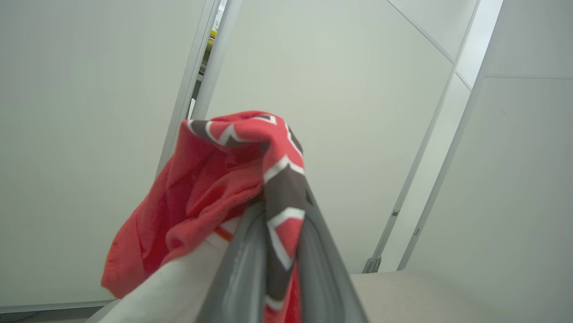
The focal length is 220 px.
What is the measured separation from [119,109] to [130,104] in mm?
25

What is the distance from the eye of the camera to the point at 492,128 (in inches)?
30.49

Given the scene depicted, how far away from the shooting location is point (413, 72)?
2.921 ft

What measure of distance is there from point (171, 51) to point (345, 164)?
2.239ft

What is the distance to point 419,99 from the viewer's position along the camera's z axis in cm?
95.8

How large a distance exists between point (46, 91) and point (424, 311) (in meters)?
0.963

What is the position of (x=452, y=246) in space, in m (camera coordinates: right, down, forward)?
(0.638, 0.328, 0.810)

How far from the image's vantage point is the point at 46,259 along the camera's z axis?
19.66 inches

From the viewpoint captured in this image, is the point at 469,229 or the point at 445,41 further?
the point at 445,41

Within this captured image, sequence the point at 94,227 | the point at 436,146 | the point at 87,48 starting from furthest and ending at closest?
the point at 436,146, the point at 94,227, the point at 87,48

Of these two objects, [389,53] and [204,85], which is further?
[389,53]

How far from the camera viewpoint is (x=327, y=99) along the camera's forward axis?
745mm

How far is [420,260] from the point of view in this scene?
89.3 cm

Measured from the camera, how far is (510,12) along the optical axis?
0.773 m

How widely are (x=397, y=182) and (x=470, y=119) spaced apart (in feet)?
1.309

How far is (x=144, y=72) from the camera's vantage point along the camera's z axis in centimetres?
49.9

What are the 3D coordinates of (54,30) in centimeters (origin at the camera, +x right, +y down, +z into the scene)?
(-45.5, -25.4, 40.1)

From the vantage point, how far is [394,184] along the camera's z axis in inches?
41.76

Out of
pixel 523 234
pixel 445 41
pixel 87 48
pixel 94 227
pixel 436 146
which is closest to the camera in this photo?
pixel 87 48

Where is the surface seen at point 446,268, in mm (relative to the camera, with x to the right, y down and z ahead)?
(621, 420, 817)

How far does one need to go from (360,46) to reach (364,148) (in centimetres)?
37.7

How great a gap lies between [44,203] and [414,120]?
4.186 feet
